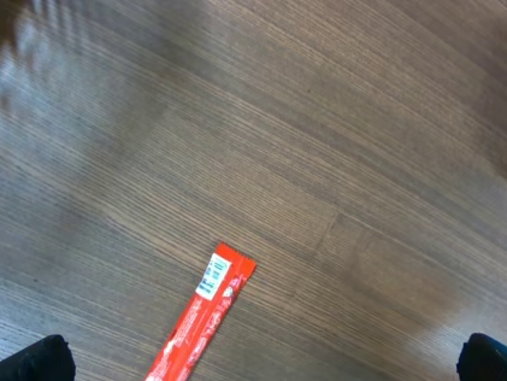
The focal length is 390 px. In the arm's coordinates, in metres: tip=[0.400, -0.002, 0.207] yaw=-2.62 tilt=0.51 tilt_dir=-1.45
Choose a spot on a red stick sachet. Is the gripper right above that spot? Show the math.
Red stick sachet: at (231, 267)
Spot straight below the gripper: (207, 263)
Offset right in the picture ≈ 0.020 m
Offset up in the picture ≈ -0.003 m
Picture right, in the arm's axes = (cos(yaw), sin(yaw)) = (cos(-2.62), sin(-2.62)) = (-0.867, -0.498)
Picture up, in the arm's axes = (-sin(yaw), cos(yaw)) = (0.498, -0.867)
Move = offset right × picture right + offset up × picture up = 0.020 × (-0.867, -0.498) + (-0.003) × (0.498, -0.867) = (-0.019, -0.007) m
New position = tip + move = (0.400, -0.002) + (-0.019, -0.007) = (0.381, -0.009) m
Distance to move = √((-0.019)² + (-0.007)²) = 0.02025 m
Lined up (within 0.02 m)? 0.02025 ≥ 0.02, so no
